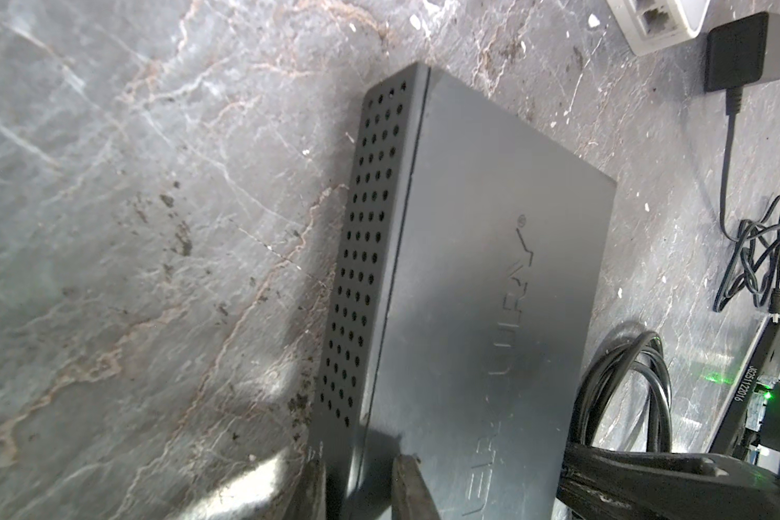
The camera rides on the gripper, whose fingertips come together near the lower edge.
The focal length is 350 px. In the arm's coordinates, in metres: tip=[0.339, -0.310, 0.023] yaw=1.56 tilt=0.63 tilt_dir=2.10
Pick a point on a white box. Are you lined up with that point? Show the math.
White box: at (650, 11)
Going straight down, the gripper lands at: (359, 486)
Gap right in the image ≈ 0.159 m
Gap up in the image ≈ 0.152 m
Image right, in the arm's axes = (cos(yaw), sin(yaw)) = (cos(1.56), sin(1.56)) = (0.011, 1.000)
Image up, in the arm's axes = (-sin(yaw), cos(yaw)) = (-1.000, 0.011)
Move = gap right × image right + gap up × image up = 0.159 × (0.011, 1.000) + 0.152 × (-1.000, 0.011) = (-0.150, 0.161) m
Goal = tip + move = (0.339, -0.310) + (-0.150, 0.161) = (0.189, -0.149) m
Distance to move = √((-0.150)² + 0.161²) = 0.220 m
Lined up (within 0.02 m)? 0.220 ≥ 0.02, so no
